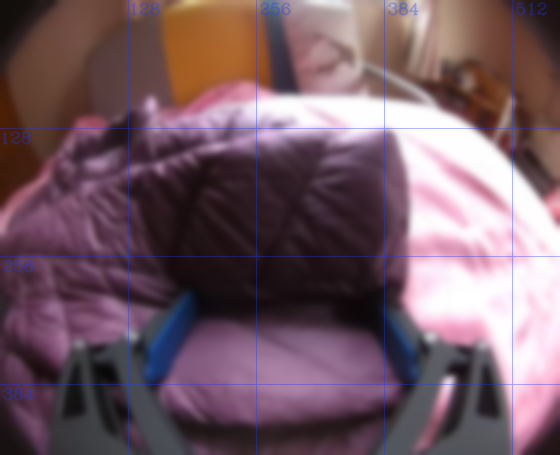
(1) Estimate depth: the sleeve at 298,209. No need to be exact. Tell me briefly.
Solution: 9 cm, roughly.
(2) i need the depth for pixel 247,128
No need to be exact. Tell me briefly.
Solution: 14 cm from the camera.
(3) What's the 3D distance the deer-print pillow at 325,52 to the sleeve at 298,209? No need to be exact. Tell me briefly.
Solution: Roughly 79 cm in a straight line.
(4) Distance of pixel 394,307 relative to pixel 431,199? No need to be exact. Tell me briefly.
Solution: Approximately 11 cm.
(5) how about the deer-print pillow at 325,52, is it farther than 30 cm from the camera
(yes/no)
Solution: yes
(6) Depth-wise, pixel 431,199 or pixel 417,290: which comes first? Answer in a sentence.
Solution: It looks like pixel 417,290 is nearer.
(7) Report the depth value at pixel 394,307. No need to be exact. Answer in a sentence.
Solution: It's about 9 cm away.
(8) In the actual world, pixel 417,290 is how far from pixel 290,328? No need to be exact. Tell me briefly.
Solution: Approximately 8 cm.
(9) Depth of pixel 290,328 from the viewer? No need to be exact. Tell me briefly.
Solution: Approximately 9 cm.
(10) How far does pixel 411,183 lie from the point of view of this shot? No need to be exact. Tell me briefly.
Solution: Roughly 16 cm.
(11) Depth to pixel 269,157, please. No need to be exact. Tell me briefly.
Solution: Roughly 10 cm.
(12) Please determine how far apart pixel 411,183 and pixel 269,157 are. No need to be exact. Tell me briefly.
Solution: About 13 cm.
